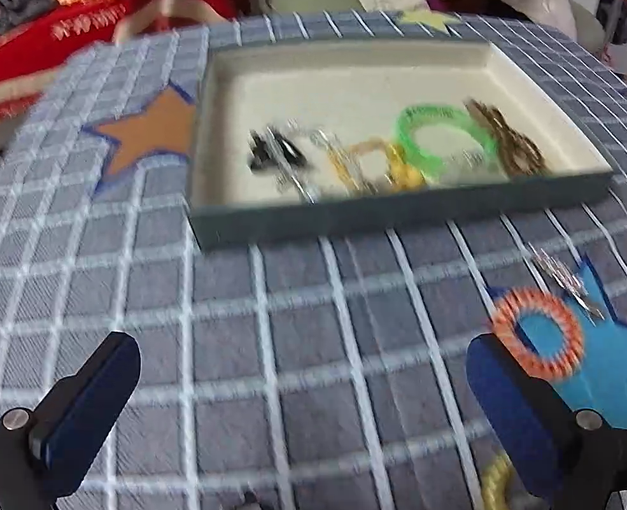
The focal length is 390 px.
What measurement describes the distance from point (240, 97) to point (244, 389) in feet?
0.79

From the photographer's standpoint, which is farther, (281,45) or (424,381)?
(281,45)

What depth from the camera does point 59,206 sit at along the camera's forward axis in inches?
9.30

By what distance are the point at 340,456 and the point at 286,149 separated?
0.584ft

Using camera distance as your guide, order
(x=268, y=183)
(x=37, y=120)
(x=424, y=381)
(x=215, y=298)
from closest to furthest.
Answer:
(x=424, y=381), (x=215, y=298), (x=268, y=183), (x=37, y=120)

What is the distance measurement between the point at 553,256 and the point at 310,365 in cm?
16.0

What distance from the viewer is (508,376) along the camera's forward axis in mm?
84

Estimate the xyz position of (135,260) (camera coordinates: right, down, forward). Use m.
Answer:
(-0.102, 0.005, 0.209)

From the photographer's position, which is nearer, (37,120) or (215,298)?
(215,298)

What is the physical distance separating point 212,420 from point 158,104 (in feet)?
0.91

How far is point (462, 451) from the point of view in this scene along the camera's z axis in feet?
0.48

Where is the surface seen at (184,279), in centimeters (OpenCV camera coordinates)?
(-6.9, 1.4, 20.3)

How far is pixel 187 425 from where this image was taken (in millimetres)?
156

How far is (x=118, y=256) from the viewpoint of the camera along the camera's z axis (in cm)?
21.1

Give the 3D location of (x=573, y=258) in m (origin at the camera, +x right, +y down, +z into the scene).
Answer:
(0.164, 0.005, 0.208)

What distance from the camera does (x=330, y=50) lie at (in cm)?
32.7

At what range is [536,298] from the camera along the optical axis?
183 millimetres

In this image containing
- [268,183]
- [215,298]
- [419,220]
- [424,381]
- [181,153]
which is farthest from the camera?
[181,153]

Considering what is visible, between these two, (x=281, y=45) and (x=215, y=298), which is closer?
(x=215, y=298)

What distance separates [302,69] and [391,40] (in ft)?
0.30

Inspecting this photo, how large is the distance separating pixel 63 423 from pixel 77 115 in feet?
1.13

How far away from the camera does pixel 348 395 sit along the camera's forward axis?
6.54 inches

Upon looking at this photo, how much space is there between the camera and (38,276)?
20.0 cm
